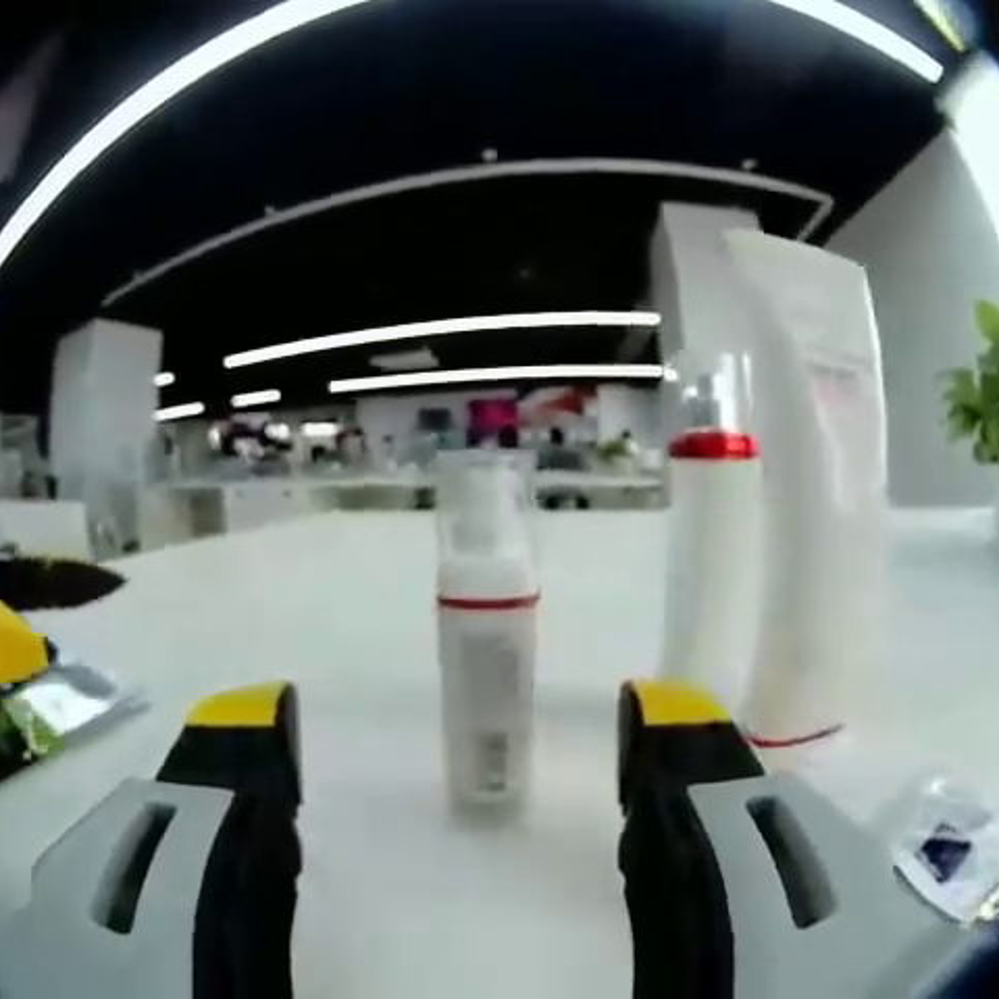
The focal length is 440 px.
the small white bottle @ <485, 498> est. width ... 3 cm
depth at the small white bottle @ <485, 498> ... 12 cm
